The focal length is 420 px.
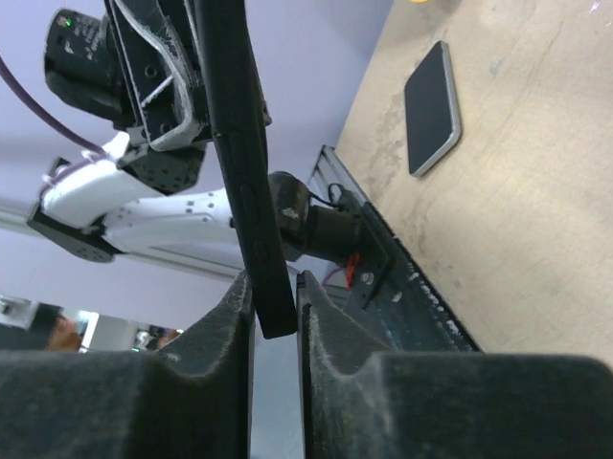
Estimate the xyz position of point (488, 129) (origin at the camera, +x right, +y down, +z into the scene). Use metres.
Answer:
(0.149, -0.082, 0.352)

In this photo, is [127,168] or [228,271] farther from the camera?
[228,271]

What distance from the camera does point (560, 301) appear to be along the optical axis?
9.77 inches

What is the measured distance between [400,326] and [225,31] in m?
0.35

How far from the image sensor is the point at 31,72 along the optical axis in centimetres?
63.1

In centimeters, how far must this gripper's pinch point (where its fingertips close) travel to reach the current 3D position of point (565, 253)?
19.5

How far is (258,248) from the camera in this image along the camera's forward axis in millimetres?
109

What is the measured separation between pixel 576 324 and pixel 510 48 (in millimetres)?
231

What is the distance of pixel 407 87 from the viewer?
1.626 feet

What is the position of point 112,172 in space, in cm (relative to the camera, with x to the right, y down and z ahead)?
(-18.5, -5.4, 38.6)

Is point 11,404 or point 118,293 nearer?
point 11,404

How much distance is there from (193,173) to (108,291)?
764 mm

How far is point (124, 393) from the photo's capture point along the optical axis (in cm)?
3.2

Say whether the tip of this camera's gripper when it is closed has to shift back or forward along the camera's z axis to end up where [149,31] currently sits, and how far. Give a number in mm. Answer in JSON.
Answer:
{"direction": "forward", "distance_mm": 31}

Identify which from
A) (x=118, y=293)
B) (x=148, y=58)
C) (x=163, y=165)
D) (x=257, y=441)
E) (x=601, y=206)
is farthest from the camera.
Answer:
(x=118, y=293)

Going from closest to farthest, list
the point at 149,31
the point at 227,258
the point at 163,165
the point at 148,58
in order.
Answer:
the point at 149,31 → the point at 148,58 → the point at 163,165 → the point at 227,258

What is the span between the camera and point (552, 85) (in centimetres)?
29.7

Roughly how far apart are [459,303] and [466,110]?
0.581 ft

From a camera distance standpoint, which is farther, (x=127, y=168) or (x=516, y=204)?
(x=127, y=168)

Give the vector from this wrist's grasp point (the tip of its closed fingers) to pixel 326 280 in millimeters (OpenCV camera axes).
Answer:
(37, 54, 436)

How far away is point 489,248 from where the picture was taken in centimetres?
31.3

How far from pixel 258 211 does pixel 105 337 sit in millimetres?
1227

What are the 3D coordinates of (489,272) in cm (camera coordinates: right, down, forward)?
(13.2, 3.1, 30.7)

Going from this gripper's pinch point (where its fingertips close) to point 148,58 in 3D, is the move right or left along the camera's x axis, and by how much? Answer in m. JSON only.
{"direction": "left", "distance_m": 0.070}

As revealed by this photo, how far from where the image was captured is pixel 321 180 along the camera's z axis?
742 mm

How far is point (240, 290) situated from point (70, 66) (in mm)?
243

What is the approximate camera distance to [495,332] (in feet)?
0.94
